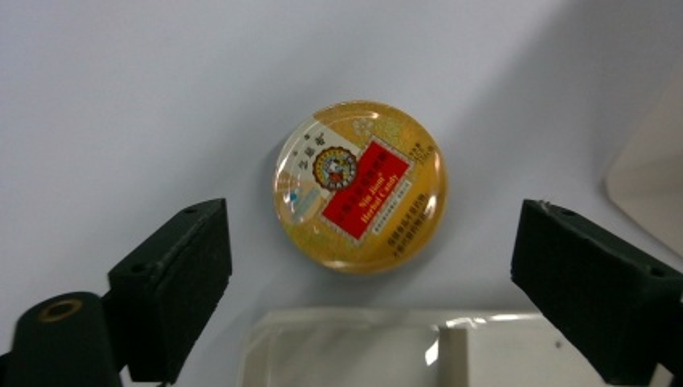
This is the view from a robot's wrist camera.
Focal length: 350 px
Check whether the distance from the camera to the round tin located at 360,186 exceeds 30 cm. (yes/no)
No.
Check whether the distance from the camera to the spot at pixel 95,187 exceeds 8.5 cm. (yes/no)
Yes.
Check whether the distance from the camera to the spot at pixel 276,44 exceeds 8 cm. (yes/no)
Yes.
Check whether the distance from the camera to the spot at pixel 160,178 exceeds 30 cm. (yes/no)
No.
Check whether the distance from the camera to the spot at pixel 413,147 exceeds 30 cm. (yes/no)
No.
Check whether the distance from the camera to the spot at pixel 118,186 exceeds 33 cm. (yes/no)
No.
